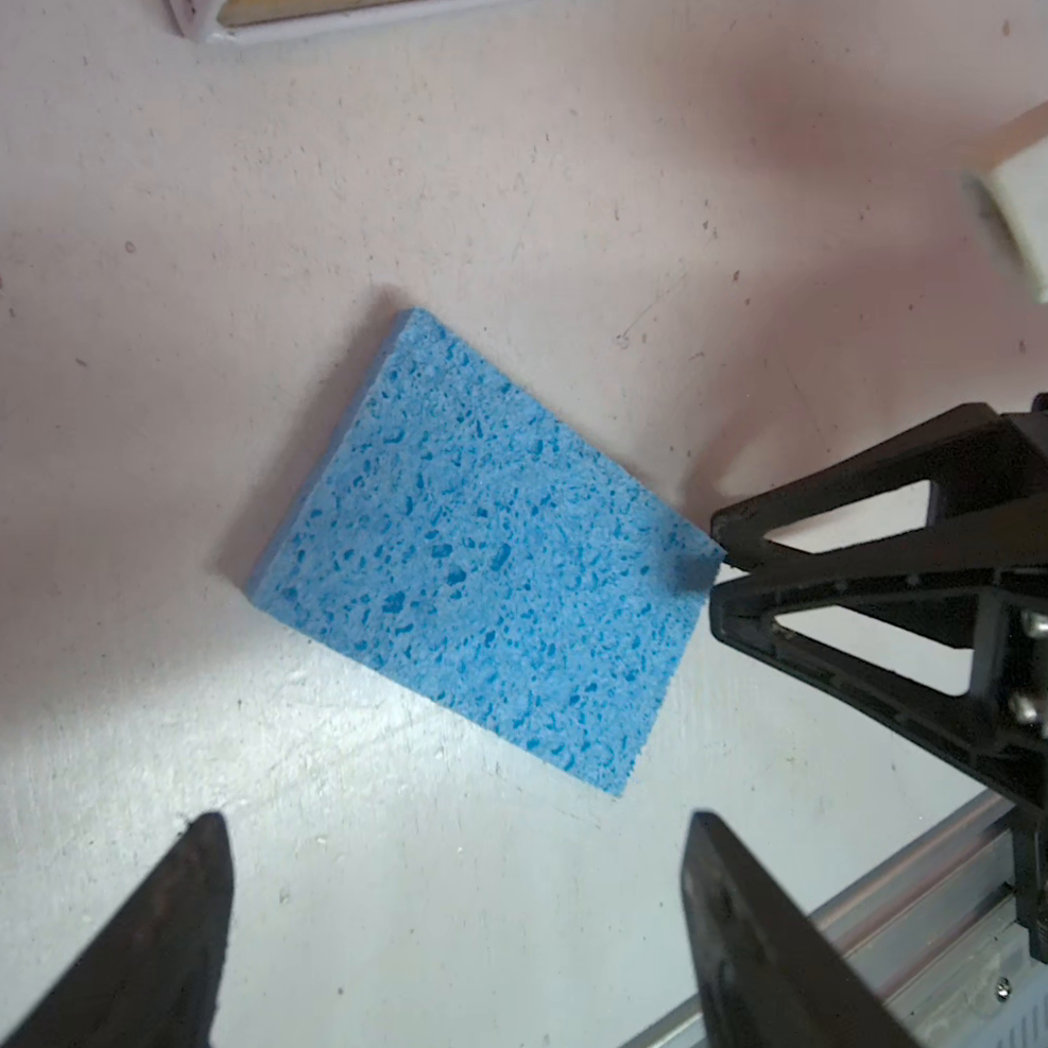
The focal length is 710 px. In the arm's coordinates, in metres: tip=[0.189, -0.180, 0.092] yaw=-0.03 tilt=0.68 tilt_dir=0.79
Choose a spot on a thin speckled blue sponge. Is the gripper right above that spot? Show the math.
Thin speckled blue sponge: at (474, 555)
Going straight down, the gripper lands at: (273, 689)
Error right in the picture ≈ 0.048 m
Error up in the picture ≈ 0.028 m
Picture right, in the arm's axes = (cos(yaw), sin(yaw)) = (cos(-0.03), sin(-0.03)) = (1.000, -0.030)
Picture up, in the arm's axes = (-sin(yaw), cos(yaw)) = (0.030, 1.000)
Move = error right * picture right + error up * picture up = 0.048 * (1.000, -0.030) + 0.028 * (0.030, 1.000) = (0.049, 0.027) m
New position = tip + move = (0.189, -0.180) + (0.049, 0.027) = (0.238, -0.153) m
Distance to move = sqrt(0.049^2 + 0.027^2) = 0.056 m
Lined up (within 0.02 m)? 0.056 >= 0.02, so no
